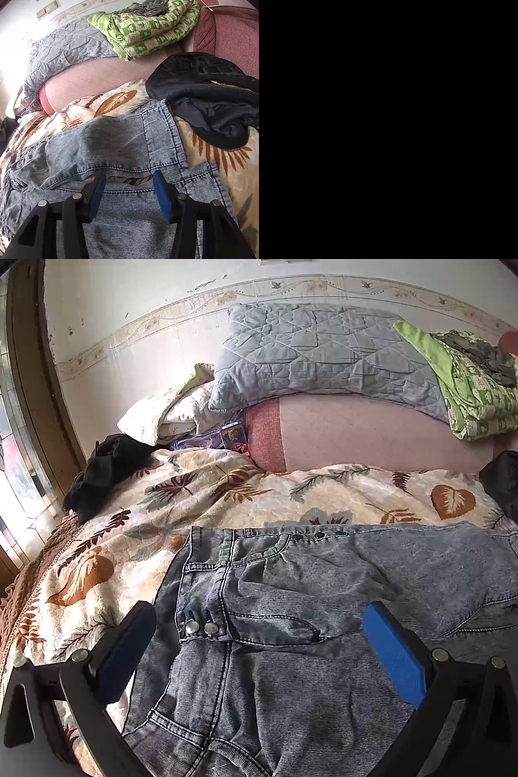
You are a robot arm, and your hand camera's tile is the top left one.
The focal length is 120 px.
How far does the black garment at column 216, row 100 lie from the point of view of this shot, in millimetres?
I'd estimate 224 millimetres.
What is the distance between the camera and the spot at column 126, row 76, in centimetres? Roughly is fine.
The spot at column 126, row 76 sits about 50 centimetres away.
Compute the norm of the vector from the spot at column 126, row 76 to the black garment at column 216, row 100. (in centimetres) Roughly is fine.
approx 38 centimetres
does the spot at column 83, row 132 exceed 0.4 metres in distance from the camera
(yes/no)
no
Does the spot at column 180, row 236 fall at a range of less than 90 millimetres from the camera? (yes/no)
yes
